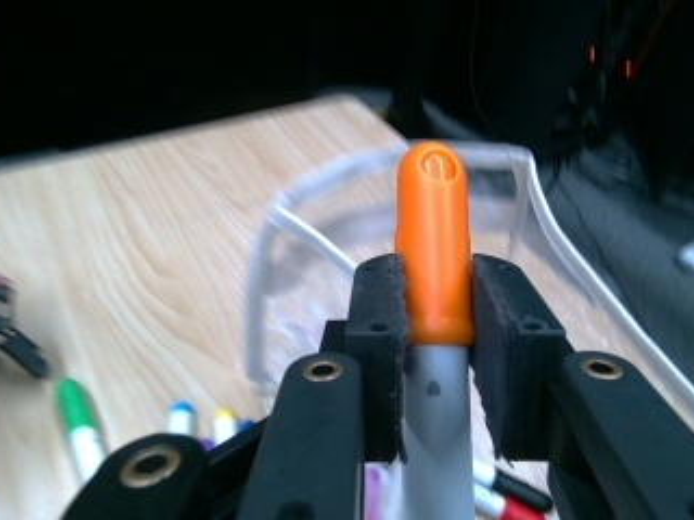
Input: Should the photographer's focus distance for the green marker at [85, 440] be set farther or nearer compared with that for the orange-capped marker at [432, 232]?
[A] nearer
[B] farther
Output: [B] farther
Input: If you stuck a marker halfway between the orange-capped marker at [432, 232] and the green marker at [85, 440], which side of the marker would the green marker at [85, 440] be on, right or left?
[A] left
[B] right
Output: [A] left
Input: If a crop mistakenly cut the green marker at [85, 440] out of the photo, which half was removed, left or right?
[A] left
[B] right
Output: [A] left
